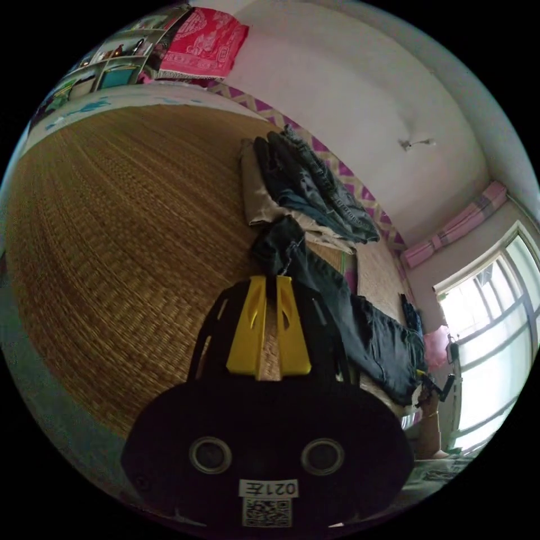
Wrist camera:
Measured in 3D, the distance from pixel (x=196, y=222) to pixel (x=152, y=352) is 19.0 cm.
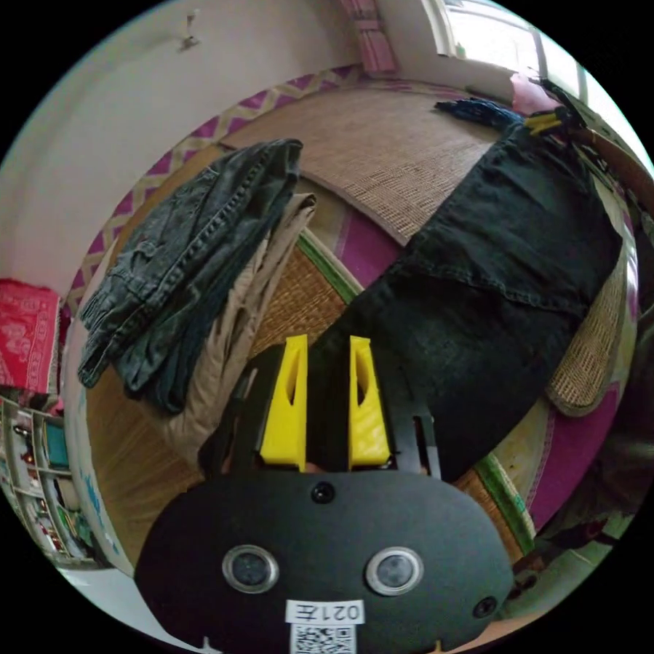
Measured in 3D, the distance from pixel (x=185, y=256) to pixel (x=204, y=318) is 7.8 cm.
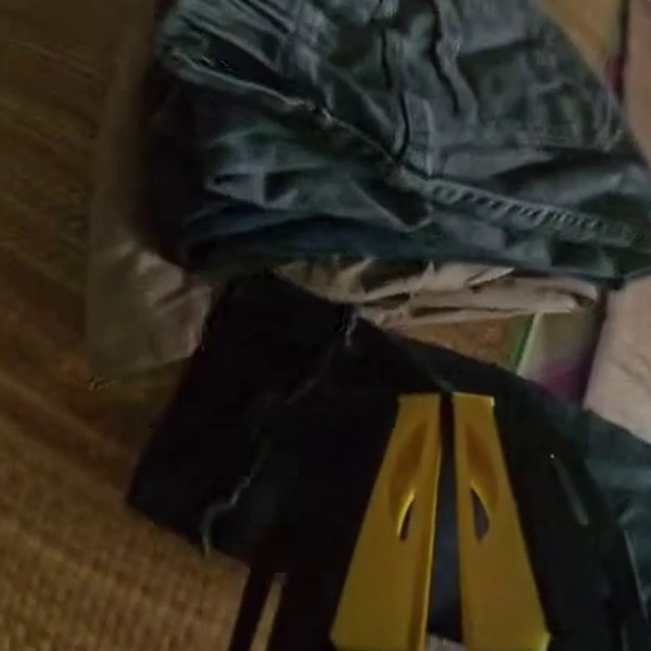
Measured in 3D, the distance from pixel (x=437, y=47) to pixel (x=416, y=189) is 13.6 cm.
